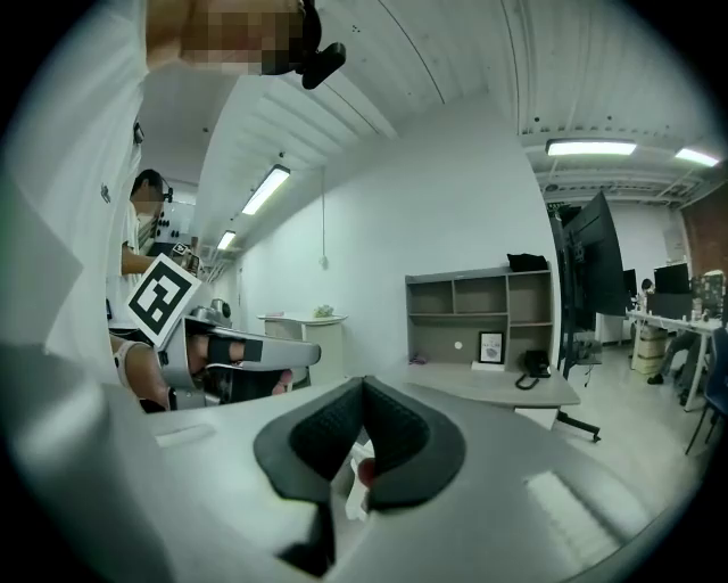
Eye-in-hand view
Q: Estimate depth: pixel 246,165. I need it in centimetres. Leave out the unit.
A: 167
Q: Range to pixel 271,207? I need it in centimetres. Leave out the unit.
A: 284
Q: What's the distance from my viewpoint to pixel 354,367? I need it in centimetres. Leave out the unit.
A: 160
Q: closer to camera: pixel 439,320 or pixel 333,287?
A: pixel 439,320
